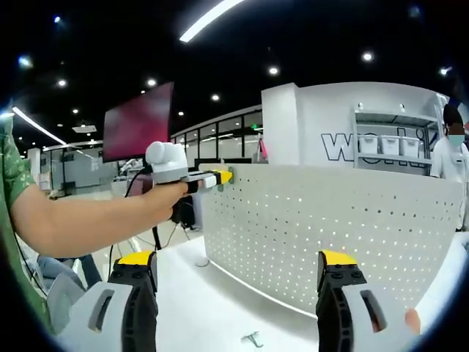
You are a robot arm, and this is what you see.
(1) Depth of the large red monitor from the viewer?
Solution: 64.7 centimetres.
